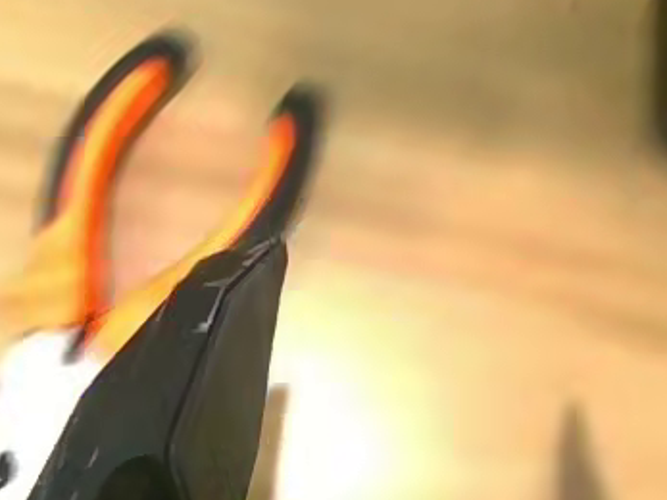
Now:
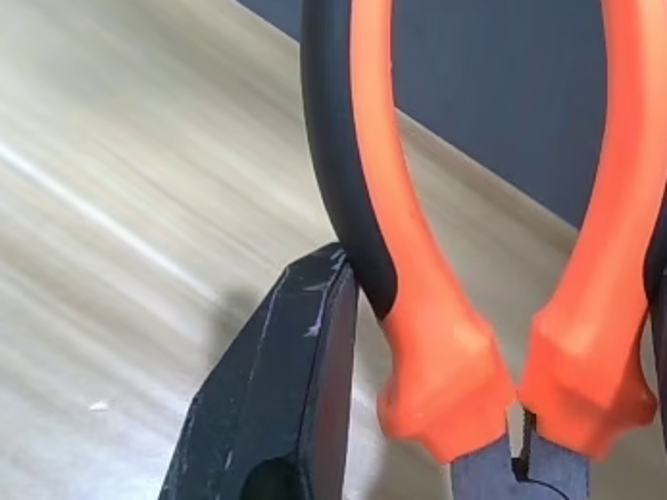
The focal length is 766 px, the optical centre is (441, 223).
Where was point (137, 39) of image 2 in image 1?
out of view
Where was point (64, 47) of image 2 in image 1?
out of view
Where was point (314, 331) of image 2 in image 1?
on the gripper
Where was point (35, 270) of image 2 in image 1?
out of view
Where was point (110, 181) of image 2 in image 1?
out of view
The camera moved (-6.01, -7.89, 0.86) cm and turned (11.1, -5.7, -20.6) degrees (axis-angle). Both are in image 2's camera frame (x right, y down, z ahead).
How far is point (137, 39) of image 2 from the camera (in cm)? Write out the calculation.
In image 1: out of view, so can't triangulate
Depth by eye ≈ 27.1 cm
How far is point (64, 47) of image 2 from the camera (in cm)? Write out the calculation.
In image 1: out of view, so can't triangulate
Depth by eye ≈ 26.1 cm
